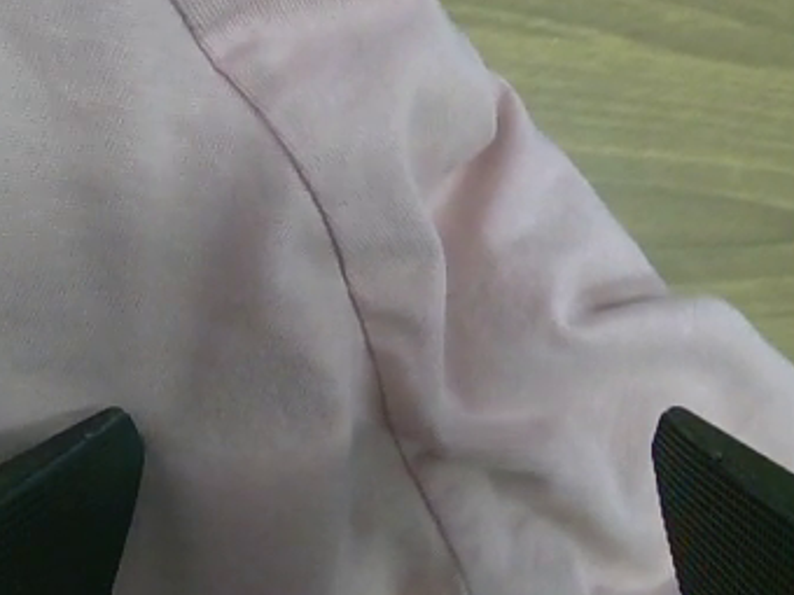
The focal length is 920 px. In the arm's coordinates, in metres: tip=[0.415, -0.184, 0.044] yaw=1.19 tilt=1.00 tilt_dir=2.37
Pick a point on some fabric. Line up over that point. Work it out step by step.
Fabric: pixel (66, 122)
Where the gripper would land: (334, 418)
Gap right in the image ≈ -0.046 m
Gap up in the image ≈ 0.050 m
Image right, in the arm's axes = (cos(yaw), sin(yaw)) = (cos(1.19), sin(1.19)) = (0.372, 0.928)
Image up, in the arm's axes = (-sin(yaw), cos(yaw)) = (-0.928, 0.372)
Move = gap right × image right + gap up × image up = -0.046 × (0.372, 0.928) + 0.050 × (-0.928, 0.372) = (-0.064, -0.024) m
Target = tip + move = (0.415, -0.184) + (-0.064, -0.024) = (0.351, -0.208) m
Distance to move = √((-0.064)² + (-0.024)²) = 0.068 m
Lined up before the move (within 0.02 m)? 0.068 ≥ 0.02, so no
